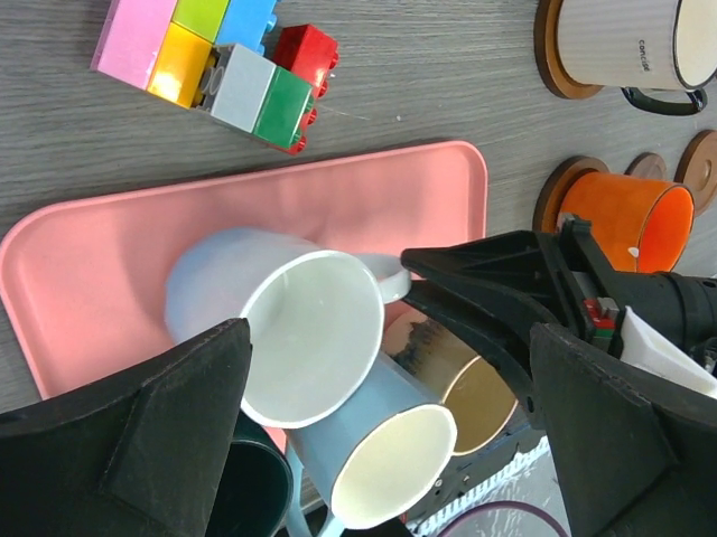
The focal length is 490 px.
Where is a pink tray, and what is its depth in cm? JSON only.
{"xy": [87, 254], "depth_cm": 24.2}
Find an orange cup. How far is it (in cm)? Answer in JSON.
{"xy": [639, 209], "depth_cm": 38.3}
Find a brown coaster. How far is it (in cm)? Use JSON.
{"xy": [576, 167], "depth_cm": 43.9}
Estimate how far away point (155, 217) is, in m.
0.256
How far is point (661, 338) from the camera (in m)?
0.190
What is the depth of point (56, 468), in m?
0.065
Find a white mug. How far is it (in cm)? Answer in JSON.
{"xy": [645, 44], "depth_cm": 31.6}
